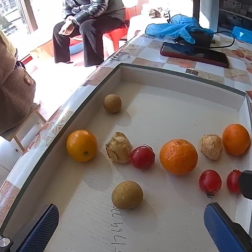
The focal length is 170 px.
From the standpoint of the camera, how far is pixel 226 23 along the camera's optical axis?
1.358 m

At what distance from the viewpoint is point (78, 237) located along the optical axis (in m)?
0.132

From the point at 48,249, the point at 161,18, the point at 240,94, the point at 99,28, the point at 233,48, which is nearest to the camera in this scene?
the point at 48,249

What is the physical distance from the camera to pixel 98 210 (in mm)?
149

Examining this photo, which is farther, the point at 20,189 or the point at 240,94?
the point at 240,94

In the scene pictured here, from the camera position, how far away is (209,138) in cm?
17.2

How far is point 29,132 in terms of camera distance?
3.229 ft

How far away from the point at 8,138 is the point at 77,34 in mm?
1003

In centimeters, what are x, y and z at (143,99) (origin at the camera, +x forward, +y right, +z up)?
(25.6, 2.5, 3.9)

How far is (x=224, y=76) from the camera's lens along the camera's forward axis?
0.996 ft

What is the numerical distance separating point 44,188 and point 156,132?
0.146 metres

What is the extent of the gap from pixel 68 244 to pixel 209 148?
172mm

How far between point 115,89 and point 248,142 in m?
0.207

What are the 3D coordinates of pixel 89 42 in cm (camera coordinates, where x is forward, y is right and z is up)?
(114.6, -26.2, 61.5)

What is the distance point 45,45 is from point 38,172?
5.540 ft

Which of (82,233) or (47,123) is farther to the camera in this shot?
(47,123)

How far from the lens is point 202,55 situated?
35.2 cm

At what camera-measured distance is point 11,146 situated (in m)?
0.960

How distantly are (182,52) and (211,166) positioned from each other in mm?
288

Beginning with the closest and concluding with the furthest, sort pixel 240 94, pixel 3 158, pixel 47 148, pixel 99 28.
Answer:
pixel 47 148 < pixel 240 94 < pixel 3 158 < pixel 99 28

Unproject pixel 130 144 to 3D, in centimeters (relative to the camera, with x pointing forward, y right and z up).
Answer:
(17.7, 0.4, -1.9)

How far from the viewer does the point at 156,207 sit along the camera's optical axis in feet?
0.483
